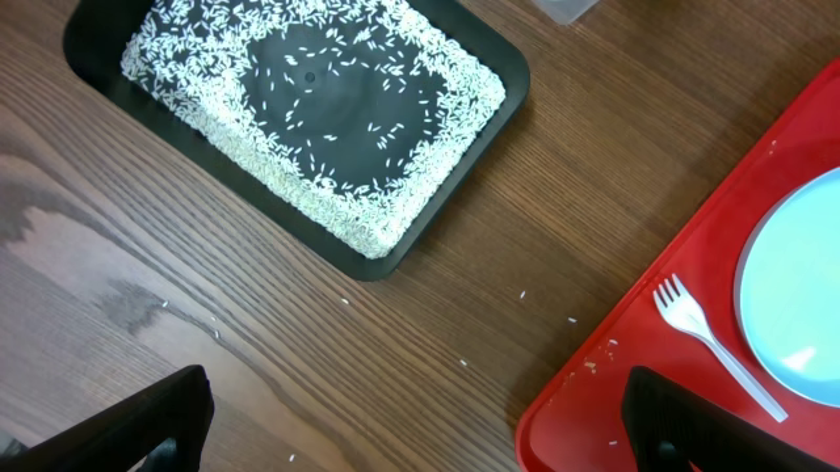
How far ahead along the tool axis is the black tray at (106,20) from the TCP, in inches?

10.2in forward.

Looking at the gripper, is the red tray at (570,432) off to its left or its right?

Right, that's it.

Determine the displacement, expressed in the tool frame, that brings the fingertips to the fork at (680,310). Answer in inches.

It's 7.9in to the right, 4.8in down and 7.7in forward in the gripper's frame.

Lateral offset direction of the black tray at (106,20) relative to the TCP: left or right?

Going by the photo, left.

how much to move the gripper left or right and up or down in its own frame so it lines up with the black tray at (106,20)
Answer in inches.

It's 8.6in to the left and 3.1in up.

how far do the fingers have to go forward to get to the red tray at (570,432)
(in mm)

170mm forward.

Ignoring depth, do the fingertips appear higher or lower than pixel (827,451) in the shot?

The fingertips are higher in the shot.

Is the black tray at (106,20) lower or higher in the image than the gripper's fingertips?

The black tray at (106,20) is higher in the image.

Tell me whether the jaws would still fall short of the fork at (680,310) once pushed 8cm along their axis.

Yes.

